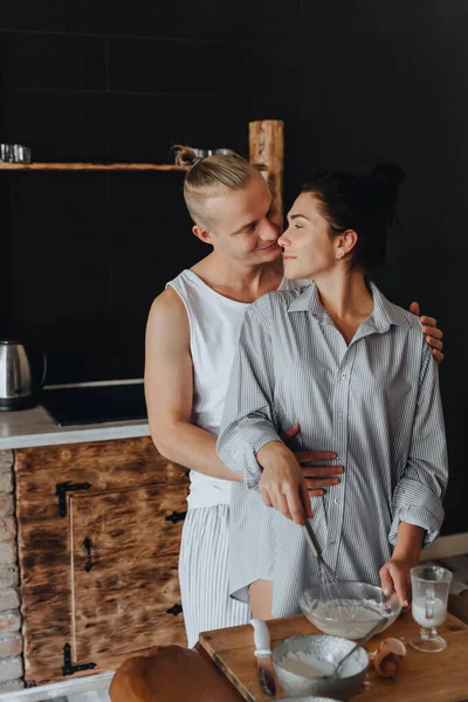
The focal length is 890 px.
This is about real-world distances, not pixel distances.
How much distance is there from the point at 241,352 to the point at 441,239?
7.89 ft

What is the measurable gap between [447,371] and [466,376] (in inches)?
4.1

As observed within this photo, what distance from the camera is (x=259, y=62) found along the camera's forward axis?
11.4ft

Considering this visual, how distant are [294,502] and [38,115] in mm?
2169

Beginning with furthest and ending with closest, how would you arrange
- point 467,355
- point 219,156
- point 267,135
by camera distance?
point 467,355, point 267,135, point 219,156

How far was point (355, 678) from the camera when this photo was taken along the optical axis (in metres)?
1.20

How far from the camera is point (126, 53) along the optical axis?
3.28 meters

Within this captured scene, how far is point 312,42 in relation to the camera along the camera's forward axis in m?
3.57

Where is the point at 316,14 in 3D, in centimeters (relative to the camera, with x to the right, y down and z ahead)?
(33, -135, 356)

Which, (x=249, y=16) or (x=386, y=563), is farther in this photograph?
(x=249, y=16)

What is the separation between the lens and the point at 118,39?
3.26 metres

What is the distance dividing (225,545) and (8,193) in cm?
171

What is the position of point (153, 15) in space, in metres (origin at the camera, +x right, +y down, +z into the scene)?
(-0.30, -1.24, 3.29)

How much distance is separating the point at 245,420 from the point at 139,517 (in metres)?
1.29

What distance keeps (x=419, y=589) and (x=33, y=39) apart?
8.18 feet

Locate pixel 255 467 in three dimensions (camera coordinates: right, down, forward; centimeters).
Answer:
(4, 21, 161)

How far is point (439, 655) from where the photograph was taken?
135cm

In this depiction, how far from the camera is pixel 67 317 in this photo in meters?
3.34

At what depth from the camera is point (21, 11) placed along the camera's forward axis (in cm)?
312

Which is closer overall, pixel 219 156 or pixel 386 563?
pixel 386 563

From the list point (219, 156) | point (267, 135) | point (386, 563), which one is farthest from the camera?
point (267, 135)

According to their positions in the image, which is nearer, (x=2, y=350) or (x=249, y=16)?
(x=2, y=350)

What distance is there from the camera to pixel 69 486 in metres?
2.76
